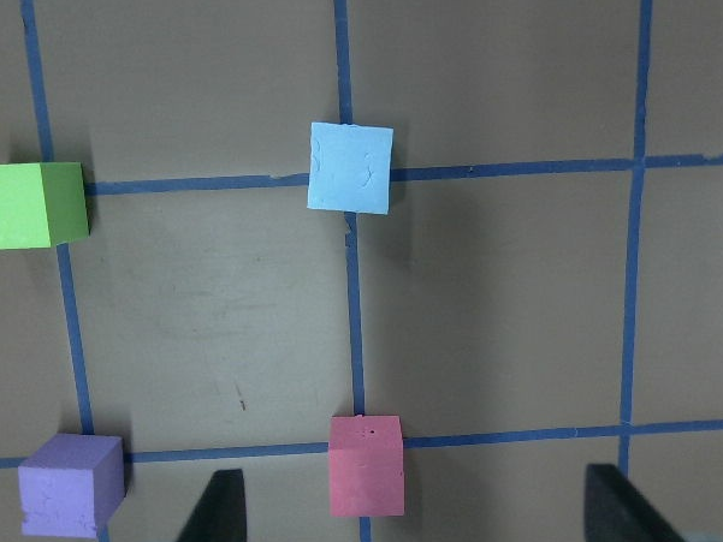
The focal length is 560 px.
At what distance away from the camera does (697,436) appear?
19.62 inches

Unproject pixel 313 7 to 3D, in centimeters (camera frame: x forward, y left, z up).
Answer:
(43.2, 3.7, 20.4)

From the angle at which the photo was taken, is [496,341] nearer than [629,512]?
No

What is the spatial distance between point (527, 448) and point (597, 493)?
0.390 m

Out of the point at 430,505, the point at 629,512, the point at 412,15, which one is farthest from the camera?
the point at 430,505

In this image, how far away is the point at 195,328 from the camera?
1.568 feet

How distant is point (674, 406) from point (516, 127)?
0.942 ft

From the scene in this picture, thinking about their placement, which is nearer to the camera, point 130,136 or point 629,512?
point 629,512

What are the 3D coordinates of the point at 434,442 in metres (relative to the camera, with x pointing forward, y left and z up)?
(0.498, -0.066, -0.155)

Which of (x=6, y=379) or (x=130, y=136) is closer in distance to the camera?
(x=130, y=136)

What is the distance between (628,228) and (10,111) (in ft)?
1.677

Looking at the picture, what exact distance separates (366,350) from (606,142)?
26.4cm

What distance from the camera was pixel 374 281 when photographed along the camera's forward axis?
47.2cm

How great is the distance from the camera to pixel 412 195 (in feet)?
1.505

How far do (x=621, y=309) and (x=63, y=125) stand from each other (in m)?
0.486

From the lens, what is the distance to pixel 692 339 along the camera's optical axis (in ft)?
1.580

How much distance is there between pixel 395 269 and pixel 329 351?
0.092m

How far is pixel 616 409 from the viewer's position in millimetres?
493

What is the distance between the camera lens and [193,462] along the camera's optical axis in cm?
49.9

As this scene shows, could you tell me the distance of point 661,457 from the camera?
50.2 cm

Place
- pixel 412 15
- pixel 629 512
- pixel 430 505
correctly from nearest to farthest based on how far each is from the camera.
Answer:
1. pixel 629 512
2. pixel 412 15
3. pixel 430 505

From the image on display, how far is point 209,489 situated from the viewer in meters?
0.133

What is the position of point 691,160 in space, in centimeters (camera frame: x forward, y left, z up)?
(45.4, -27.1, 9.1)
